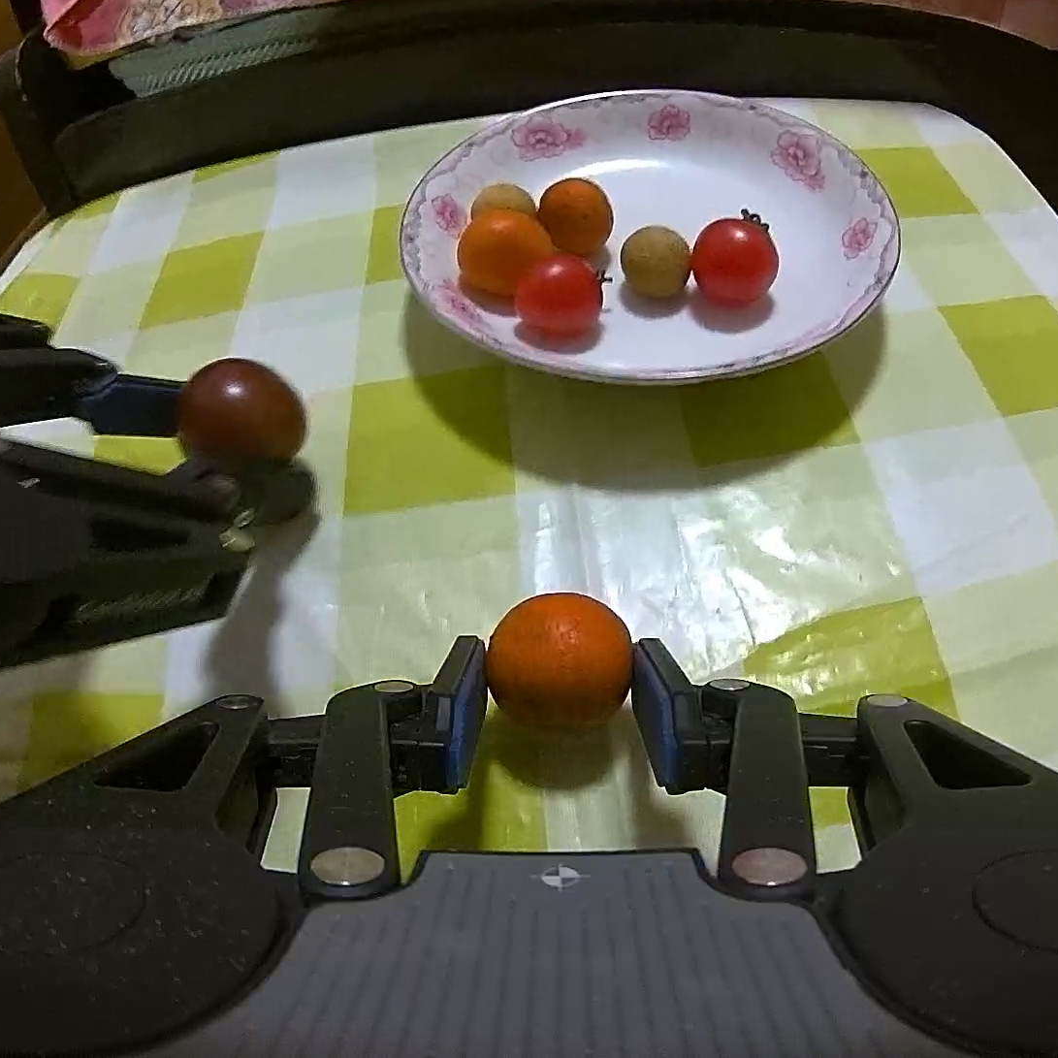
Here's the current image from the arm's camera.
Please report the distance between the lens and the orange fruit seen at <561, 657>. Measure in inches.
~5.2 inches
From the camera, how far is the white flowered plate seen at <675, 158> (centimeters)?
~29.3 centimeters
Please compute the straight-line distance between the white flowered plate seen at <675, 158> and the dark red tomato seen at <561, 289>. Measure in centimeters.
~11.8 centimeters
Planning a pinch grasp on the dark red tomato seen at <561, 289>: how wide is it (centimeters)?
~2.8 centimeters
